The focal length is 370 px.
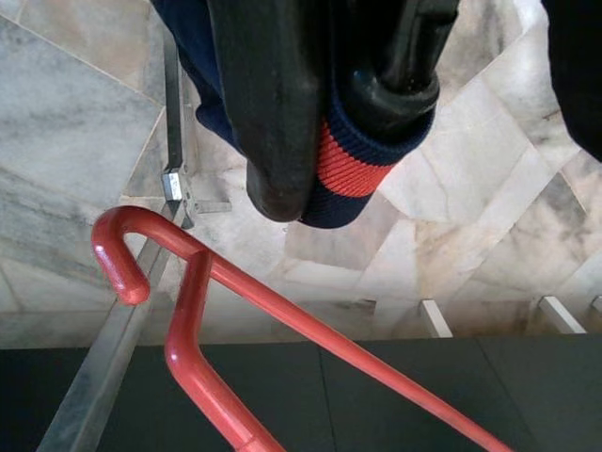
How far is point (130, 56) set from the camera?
0.645 meters

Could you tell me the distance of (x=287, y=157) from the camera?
0.216 ft

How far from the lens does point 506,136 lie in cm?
81.5

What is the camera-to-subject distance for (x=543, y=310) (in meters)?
1.118

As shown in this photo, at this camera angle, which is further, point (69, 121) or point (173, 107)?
point (69, 121)

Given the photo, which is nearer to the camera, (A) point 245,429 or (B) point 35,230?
(A) point 245,429

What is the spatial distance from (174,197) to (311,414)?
1.425 ft

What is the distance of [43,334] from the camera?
3.206ft

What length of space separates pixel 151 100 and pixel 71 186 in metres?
0.255

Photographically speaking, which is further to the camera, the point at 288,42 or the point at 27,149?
the point at 27,149

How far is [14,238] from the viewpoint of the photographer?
32.07 inches

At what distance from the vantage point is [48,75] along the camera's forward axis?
64.4cm

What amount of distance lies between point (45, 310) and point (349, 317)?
0.793 metres

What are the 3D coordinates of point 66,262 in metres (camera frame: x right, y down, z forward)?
(-0.540, 0.075, 0.862)

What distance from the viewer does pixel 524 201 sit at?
91.4cm

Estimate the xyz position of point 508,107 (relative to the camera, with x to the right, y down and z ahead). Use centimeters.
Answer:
(43.3, -25.4, 77.9)

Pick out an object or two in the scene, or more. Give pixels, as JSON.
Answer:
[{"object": "red hanger", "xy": [189, 307]}]

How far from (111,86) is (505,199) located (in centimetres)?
88.4
